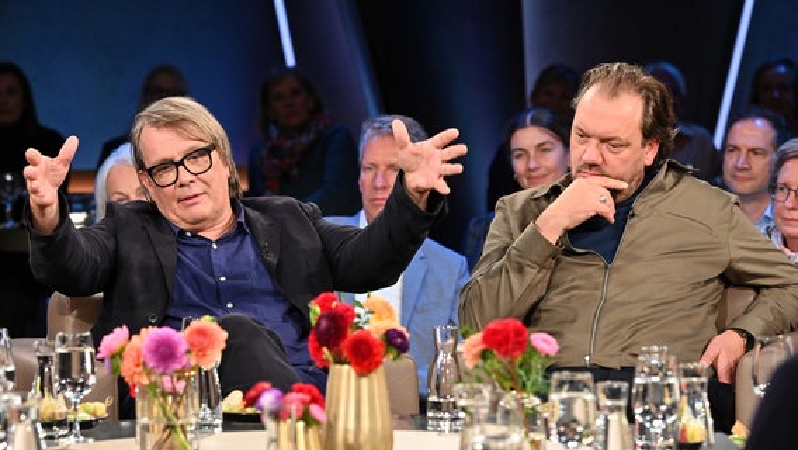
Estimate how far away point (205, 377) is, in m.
5.41
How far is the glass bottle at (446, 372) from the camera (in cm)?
556.2
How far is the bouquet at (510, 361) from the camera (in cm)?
457.8
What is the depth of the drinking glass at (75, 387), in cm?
542.2
